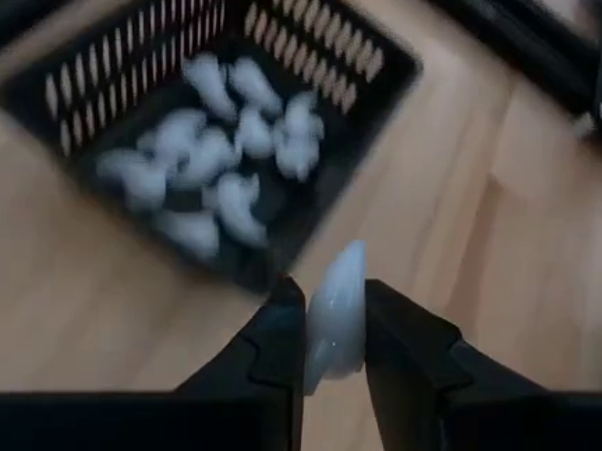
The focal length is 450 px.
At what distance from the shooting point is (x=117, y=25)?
17.8 centimetres

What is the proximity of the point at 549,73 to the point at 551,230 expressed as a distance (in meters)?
0.135

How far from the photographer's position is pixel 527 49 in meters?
0.344

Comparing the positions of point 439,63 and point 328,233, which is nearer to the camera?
point 328,233

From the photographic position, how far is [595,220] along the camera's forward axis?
318 millimetres

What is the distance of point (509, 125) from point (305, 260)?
7.91 inches

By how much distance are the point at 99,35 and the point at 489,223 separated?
9.12 inches

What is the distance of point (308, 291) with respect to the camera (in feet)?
0.705

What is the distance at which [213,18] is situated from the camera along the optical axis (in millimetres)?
235

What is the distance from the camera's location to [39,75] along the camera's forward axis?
158 millimetres

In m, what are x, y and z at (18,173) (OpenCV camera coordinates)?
(-0.117, -0.022, 0.186)

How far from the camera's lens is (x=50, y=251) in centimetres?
17.9

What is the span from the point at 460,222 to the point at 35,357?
0.736ft

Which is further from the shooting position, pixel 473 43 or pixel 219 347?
pixel 473 43

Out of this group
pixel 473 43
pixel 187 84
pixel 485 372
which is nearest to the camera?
pixel 485 372

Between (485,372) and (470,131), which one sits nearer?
(485,372)

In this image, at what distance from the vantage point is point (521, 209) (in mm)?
293

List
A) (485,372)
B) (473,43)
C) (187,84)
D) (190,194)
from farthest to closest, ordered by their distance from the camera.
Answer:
(473,43)
(187,84)
(190,194)
(485,372)

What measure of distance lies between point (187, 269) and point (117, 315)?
0.110 ft

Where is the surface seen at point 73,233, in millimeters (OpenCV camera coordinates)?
(-94, 3, 185)

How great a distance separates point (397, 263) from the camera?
0.240m

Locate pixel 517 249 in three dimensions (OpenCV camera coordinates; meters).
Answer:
(0.134, 0.015, 0.277)

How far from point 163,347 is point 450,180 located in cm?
19.3
